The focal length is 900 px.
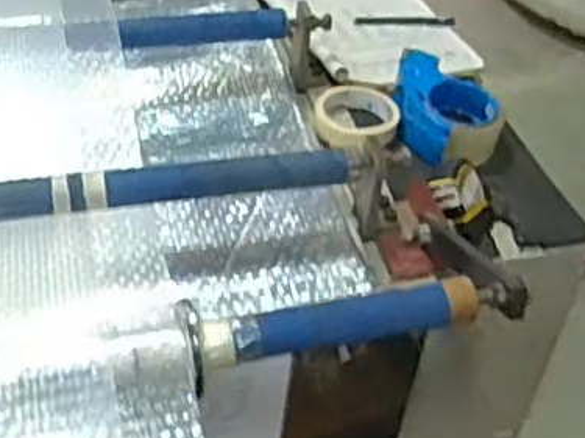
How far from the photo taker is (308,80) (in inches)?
43.14

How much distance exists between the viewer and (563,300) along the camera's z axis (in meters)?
0.993

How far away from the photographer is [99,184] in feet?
2.596

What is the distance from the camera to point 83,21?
0.959 meters

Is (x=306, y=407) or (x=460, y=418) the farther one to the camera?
(x=460, y=418)

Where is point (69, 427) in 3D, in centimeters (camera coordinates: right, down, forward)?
(-15.5, 14.5, 62.2)

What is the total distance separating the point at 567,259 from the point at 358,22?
438 millimetres

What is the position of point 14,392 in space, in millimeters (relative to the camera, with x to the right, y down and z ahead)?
(-195, 122, 627)

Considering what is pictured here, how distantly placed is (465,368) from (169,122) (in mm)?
427

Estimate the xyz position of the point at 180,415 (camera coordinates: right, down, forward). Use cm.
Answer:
(-7.9, 13.8, 63.2)

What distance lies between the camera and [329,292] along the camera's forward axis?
2.765ft

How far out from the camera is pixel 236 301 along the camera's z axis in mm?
831

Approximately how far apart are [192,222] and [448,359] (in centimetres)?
31.4

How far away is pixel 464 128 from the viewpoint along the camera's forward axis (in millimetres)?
1004

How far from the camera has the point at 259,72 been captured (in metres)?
1.098

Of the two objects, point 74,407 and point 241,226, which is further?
point 241,226

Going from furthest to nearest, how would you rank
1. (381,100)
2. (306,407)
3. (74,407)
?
1. (381,100)
2. (306,407)
3. (74,407)

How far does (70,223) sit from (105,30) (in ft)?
0.882

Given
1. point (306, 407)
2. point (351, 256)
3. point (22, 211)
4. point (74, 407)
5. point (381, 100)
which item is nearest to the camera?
point (74, 407)

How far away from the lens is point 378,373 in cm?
93.4

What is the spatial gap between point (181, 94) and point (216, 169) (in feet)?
0.906

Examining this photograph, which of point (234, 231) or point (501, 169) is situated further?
point (501, 169)

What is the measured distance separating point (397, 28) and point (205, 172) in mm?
503
